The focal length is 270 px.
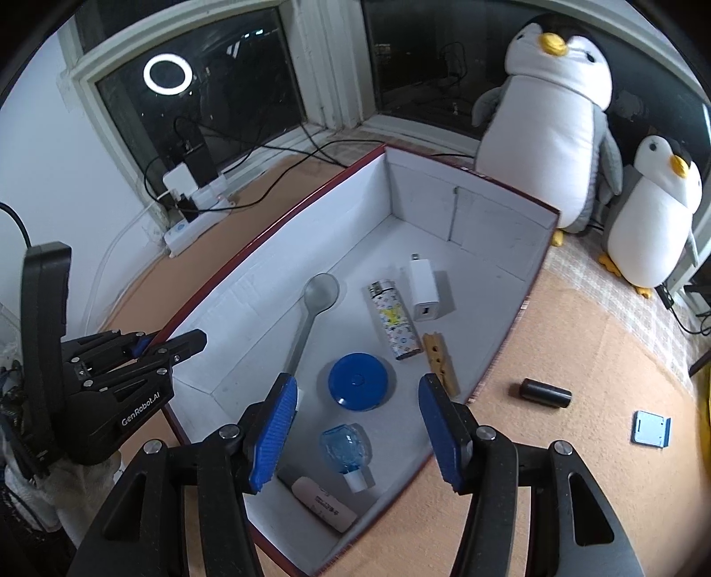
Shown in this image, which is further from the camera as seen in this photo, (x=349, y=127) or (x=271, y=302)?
(x=349, y=127)

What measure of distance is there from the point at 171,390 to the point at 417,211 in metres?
0.295

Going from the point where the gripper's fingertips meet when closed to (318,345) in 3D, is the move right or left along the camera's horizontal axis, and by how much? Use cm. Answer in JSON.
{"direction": "left", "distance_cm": 3.7}

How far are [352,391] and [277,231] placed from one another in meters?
0.142

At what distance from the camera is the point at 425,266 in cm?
24.3

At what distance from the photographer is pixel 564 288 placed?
9.78 inches

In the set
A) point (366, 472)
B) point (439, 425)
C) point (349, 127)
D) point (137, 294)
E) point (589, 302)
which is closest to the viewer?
point (439, 425)

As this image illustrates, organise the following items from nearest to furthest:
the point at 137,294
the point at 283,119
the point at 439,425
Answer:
the point at 439,425, the point at 137,294, the point at 283,119

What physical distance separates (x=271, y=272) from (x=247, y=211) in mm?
223

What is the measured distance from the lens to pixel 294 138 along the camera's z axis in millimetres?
487

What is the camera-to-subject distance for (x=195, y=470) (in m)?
0.062

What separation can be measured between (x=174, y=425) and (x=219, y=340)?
0.332 feet

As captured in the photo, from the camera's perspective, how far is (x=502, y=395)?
0.206 m

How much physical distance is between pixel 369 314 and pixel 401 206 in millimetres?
141

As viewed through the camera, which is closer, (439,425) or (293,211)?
(439,425)

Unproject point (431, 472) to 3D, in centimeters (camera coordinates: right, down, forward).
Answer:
(6.0, 13.0, 18.4)

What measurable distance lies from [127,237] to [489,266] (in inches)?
20.44

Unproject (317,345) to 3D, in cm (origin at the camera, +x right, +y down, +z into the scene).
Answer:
(-3.6, 3.5, 25.6)

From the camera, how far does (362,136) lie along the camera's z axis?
18.86 inches

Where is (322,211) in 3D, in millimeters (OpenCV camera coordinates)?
(-31, -88, 238)

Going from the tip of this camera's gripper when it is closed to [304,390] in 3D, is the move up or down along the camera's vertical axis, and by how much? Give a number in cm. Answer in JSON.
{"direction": "down", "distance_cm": 3.7}

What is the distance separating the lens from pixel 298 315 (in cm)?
27.5

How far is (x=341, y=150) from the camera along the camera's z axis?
45.6cm

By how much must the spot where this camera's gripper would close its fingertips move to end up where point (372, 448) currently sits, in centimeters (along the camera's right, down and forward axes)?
(1.2, 7.7, 7.3)

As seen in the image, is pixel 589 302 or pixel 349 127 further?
pixel 349 127

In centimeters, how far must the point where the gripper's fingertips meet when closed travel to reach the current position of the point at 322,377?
11.7

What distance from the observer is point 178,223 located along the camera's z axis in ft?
1.242
